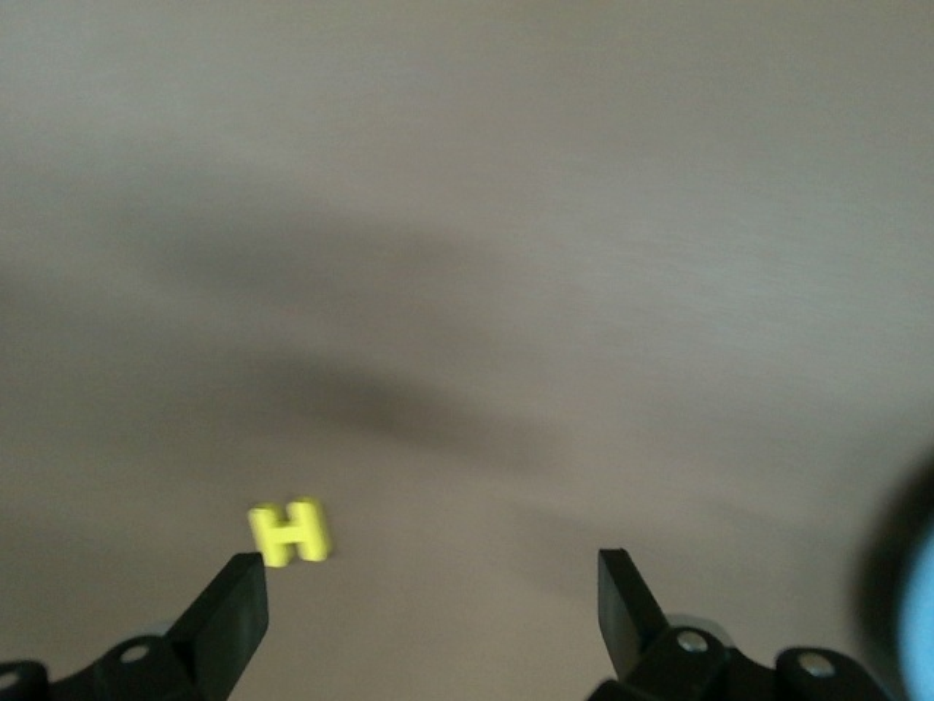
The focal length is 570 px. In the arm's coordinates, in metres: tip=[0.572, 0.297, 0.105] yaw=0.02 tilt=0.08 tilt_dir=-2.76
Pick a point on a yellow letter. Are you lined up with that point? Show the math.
Yellow letter: at (302, 532)
Spot straight below the gripper: (463, 443)
Error right in the image ≈ -0.080 m
Error up in the image ≈ -0.044 m
Image right, in the arm's axes = (cos(yaw), sin(yaw)) = (cos(0.02), sin(0.02)) = (1.000, 0.020)
Image up, in the arm's axes = (-sin(yaw), cos(yaw)) = (-0.020, 1.000)
Move = error right × image right + error up × image up = -0.080 × (1.000, 0.020) + (-0.044) × (-0.020, 1.000) = (-0.079, -0.046) m
Goal = tip + move = (0.572, 0.297) + (-0.079, -0.046) = (0.493, 0.251) m
Length of the move = √((-0.079)² + (-0.046)²) = 0.091 m
Lined up (within 0.02 m)? 0.091 ≥ 0.02, so no
